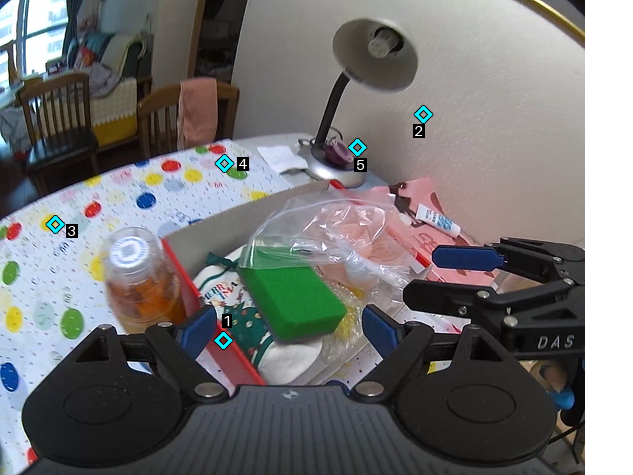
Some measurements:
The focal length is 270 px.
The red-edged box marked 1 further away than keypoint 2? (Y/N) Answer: N
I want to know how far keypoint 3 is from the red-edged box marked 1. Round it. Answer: ~16 inches
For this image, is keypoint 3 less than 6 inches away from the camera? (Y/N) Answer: N
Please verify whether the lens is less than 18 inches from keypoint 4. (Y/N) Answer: N
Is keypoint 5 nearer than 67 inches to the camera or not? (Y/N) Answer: Y
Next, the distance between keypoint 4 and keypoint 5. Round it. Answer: ~16 inches
